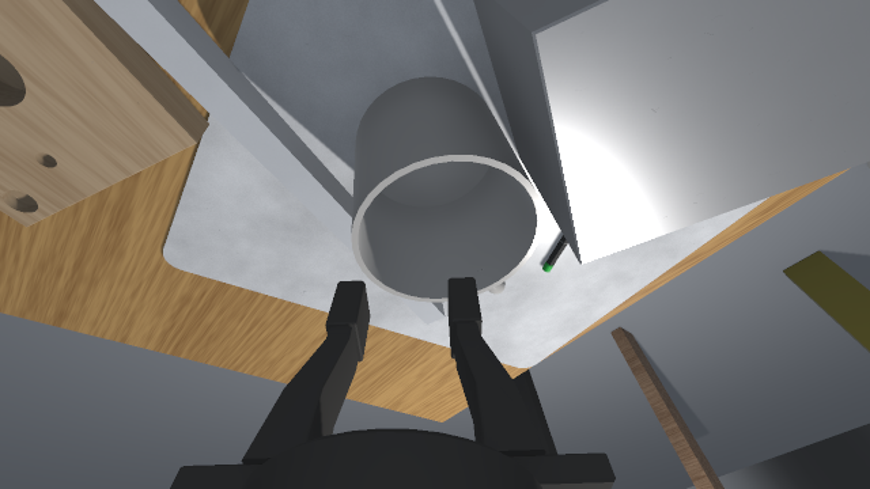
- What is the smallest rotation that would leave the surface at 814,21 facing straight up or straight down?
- 0 degrees
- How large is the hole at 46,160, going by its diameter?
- 0.9 centimetres
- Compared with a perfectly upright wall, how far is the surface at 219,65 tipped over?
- 1 degree
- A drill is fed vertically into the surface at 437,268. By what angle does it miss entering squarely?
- 90 degrees
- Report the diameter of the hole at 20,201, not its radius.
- 1.5 centimetres
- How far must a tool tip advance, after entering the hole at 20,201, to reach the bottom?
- 0.7 centimetres
